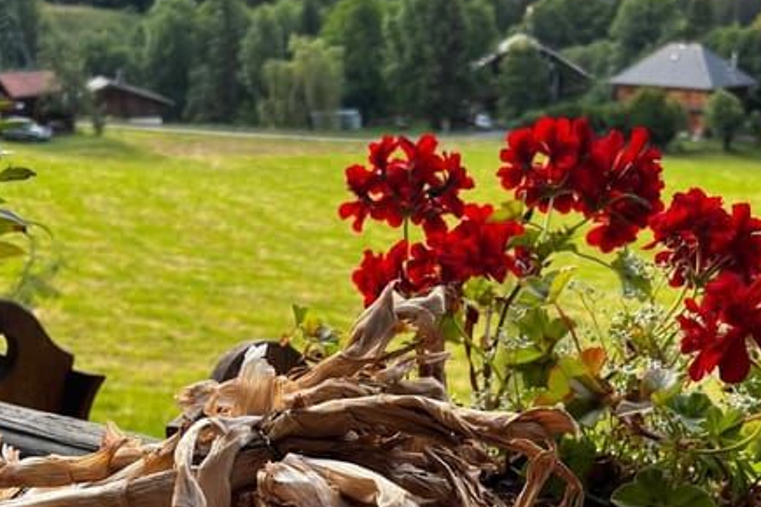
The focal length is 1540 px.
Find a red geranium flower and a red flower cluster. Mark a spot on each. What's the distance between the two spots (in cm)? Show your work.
Red geranium flower: at (586, 175), depth: about 88.2 cm
Red flower cluster: at (443, 256), depth: about 88.9 cm
Offset in the image plane: about 9.4 cm
Depth offset = 88.9 - 88.2 = 0.7 cm
Total distance = sqrt(offset in the image plane^2 + depth offset^2) = sqrt(9.4^2 + 0.7^2) = 9.4 cm
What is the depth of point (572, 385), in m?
0.84
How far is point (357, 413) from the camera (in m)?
0.74
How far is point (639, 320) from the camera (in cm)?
90.5
